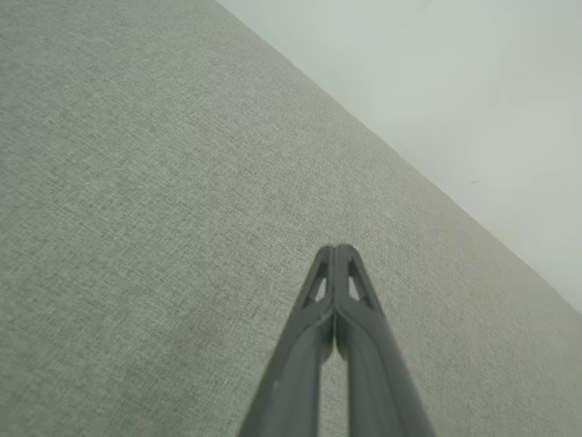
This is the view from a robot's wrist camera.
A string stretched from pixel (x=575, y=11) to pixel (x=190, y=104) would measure 557 millimeters.
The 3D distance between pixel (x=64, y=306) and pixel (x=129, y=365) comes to 35 millimeters.
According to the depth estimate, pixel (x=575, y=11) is 461 millimeters from the camera.
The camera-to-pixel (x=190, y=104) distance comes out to 255 millimeters.
